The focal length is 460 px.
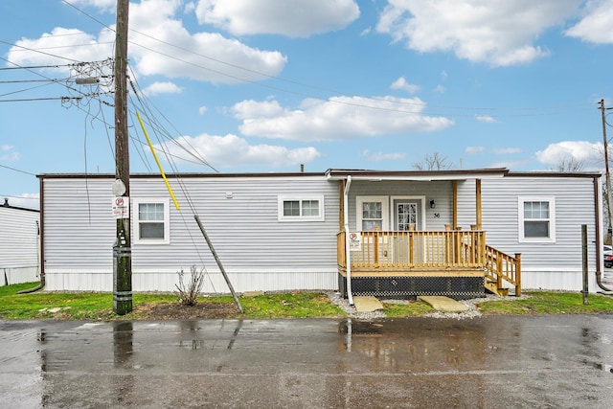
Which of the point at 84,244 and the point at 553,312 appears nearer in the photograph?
the point at 553,312

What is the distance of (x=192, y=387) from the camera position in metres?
5.24

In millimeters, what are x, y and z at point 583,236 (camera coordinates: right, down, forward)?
(6446, 735, 10672)

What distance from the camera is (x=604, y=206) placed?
141ft

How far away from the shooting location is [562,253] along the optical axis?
537 inches

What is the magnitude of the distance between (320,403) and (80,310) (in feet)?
24.8

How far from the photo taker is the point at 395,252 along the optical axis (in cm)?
1227

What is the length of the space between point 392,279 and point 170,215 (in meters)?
6.67

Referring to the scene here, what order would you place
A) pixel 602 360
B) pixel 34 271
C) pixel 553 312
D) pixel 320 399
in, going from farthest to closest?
pixel 34 271 → pixel 553 312 → pixel 602 360 → pixel 320 399

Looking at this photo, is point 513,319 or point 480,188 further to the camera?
point 480,188

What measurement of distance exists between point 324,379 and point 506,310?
20.3 feet

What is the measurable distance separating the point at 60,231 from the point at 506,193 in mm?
13278

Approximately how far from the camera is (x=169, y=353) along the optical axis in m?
6.75

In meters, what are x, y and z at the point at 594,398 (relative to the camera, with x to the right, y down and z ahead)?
(3.04, 2.05, 4.84)

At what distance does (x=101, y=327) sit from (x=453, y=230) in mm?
8997

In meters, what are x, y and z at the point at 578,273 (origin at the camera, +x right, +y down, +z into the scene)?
(8.12, 2.05, 13.67)

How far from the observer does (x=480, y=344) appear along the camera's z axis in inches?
285

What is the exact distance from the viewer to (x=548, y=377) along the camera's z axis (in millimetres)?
5570

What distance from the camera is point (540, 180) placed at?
44.9ft

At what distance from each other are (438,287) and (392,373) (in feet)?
20.2

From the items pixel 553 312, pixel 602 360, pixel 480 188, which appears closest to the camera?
pixel 602 360

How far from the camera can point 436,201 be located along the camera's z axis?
13594mm
